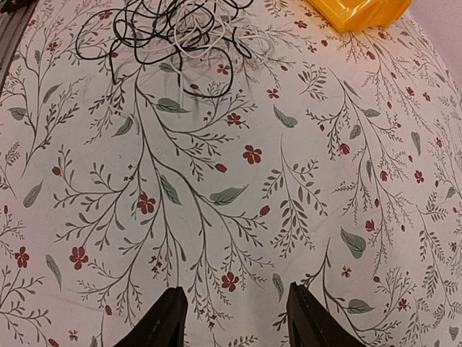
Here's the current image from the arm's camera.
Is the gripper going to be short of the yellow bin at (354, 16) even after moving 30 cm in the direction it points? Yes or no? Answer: no
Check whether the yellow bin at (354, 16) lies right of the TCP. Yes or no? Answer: yes
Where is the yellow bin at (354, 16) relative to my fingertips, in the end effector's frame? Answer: 14.5 cm to the right / 15.7 cm up / 22.2 cm forward
